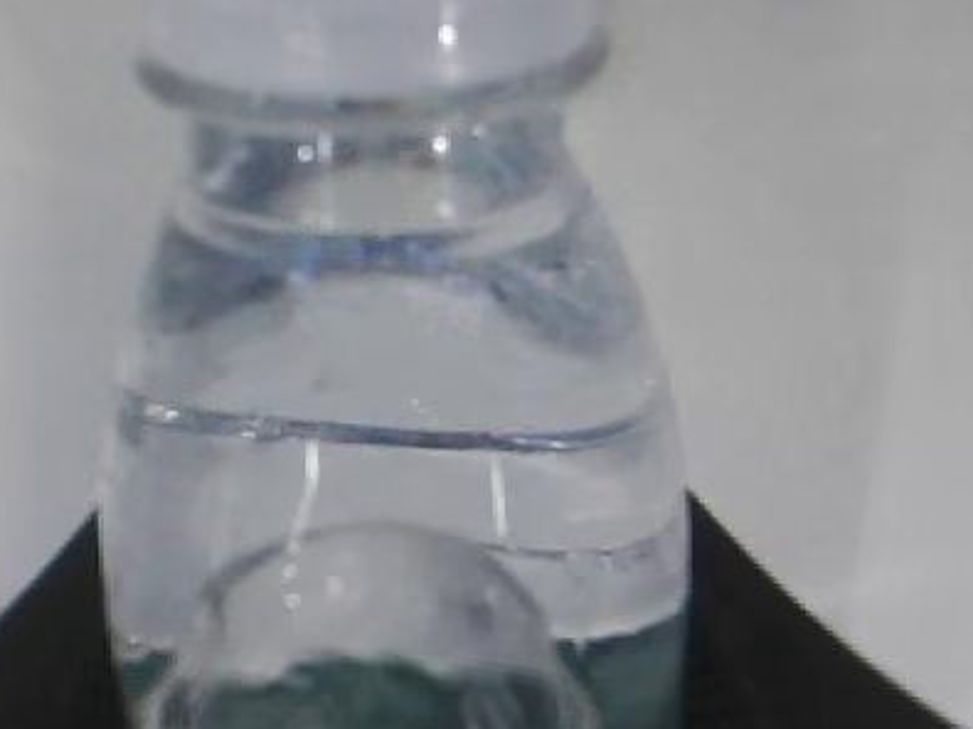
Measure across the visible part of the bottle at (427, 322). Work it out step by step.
Real size ≈ 8.0 cm
Endpoints: (139, 322), (644, 322)
Size in the image = 644 - 139 = 505 px
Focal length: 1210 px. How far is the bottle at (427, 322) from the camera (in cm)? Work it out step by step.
Distance from the camera = focal length × real size / size in the image = 1210 × 8.0 / 505 = 19.2 cm
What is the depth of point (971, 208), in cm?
18.4
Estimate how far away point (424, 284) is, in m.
0.189
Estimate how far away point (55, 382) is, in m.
0.198
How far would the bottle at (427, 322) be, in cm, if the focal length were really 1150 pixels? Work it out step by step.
Distance from the camera = focal length × real size / size in the image = 1150 × 8.0 / 505 = 18.2 cm
